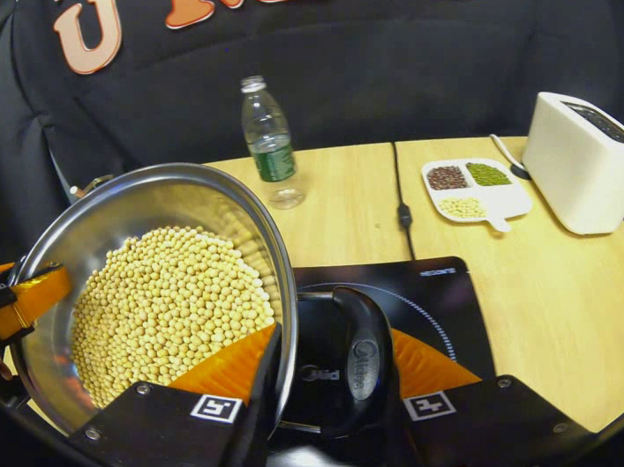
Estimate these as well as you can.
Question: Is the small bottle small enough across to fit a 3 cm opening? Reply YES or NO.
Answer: NO

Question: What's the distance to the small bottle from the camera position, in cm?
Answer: About 36.1 cm

